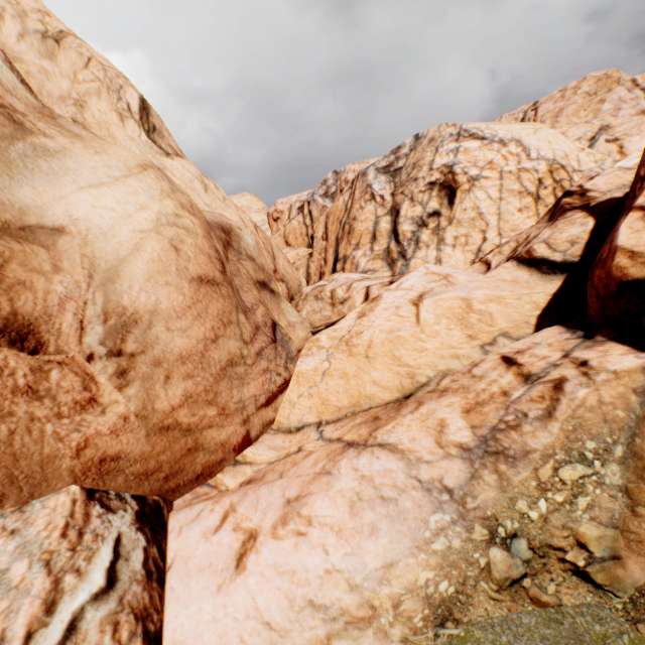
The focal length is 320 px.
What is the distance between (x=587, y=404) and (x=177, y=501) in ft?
26.3

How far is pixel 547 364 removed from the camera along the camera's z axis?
5980mm

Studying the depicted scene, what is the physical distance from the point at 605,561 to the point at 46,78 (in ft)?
63.4

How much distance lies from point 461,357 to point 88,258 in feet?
27.9

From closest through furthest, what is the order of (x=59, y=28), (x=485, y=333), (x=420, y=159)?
(x=485, y=333)
(x=59, y=28)
(x=420, y=159)

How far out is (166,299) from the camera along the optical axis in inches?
243

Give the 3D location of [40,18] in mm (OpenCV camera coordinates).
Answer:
(-10072, -10865, 11531)

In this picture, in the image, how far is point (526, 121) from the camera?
71188mm

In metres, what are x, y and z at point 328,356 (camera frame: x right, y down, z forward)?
(0.17, 1.03, 9.81)

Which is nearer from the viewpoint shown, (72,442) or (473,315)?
(72,442)

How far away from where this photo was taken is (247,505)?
6258 millimetres

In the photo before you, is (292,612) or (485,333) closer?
(292,612)

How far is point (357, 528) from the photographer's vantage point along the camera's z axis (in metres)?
5.46

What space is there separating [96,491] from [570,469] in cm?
774

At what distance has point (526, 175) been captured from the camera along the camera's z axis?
18.2 metres

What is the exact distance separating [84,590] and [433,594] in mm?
4886

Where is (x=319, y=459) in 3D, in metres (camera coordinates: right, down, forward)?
(-0.05, 2.94, 6.95)

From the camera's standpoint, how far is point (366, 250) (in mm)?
23000

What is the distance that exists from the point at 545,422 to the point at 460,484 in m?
1.68

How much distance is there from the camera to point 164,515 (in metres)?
6.37

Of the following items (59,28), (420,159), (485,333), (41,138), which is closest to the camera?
(41,138)

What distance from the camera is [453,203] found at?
20.2 metres

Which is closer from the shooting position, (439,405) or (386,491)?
(386,491)
